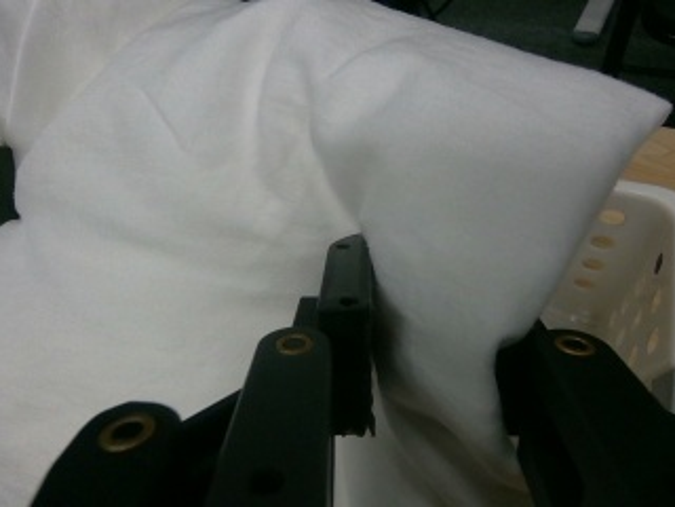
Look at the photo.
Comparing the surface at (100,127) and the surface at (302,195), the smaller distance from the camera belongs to the surface at (302,195).
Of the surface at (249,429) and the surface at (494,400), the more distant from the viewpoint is the surface at (494,400).
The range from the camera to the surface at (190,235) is 4.7 inches.
